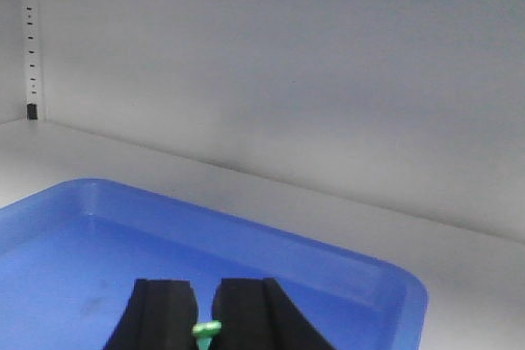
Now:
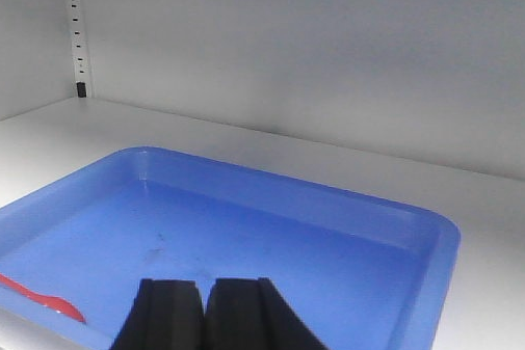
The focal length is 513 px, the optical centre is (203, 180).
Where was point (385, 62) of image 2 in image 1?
[351, 105]
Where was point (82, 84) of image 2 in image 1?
[33, 106]
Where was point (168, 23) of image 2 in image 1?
[131, 50]
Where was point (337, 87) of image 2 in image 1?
[301, 127]
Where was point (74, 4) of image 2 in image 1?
[30, 22]
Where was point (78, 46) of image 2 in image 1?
[32, 65]
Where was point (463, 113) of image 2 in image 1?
[428, 162]
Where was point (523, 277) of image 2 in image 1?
[492, 343]
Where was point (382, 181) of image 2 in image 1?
[345, 228]
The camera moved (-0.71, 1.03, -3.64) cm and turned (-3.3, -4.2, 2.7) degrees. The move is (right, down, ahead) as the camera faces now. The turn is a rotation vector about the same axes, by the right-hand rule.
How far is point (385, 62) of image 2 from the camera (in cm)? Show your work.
Match in image 1: (351, 105)
Lens distortion: small
With the camera's turn undone = (351, 105) rotated by (3.3, 4.2, -2.7) degrees = (390, 64)
Shift in x = 390 − 385 = 5 px, too small to triangulate
Depth by eye ≈ 57.0 cm
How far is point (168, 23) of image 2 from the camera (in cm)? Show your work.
Match in image 1: (131, 50)
Lens distortion: small
With the camera's turn undone = (131, 50) rotated by (3.3, 4.2, -2.7) degrees = (161, 22)
Shift in x = 161 − 168 = -7 px, too small to triangulate
Depth by eye ≈ 70.2 cm
